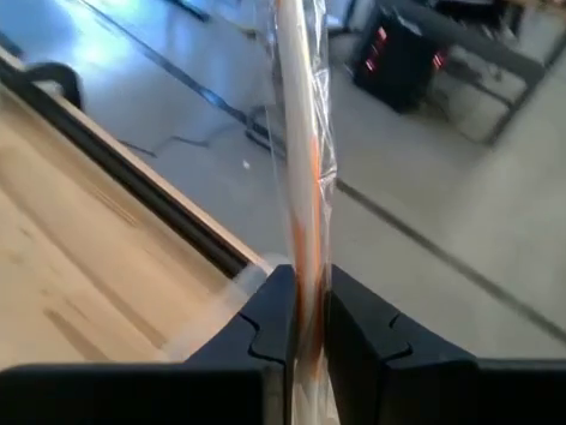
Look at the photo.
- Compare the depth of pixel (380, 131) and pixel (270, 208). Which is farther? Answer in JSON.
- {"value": "pixel (380, 131)"}
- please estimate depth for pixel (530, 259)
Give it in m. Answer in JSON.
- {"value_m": 1.94}
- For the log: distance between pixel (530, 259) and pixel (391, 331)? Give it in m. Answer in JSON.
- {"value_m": 2.24}
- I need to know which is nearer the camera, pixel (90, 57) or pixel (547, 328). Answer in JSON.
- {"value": "pixel (547, 328)"}
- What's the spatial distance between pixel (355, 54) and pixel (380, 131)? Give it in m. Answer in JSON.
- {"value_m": 0.78}
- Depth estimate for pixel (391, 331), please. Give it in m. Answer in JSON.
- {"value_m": 0.07}
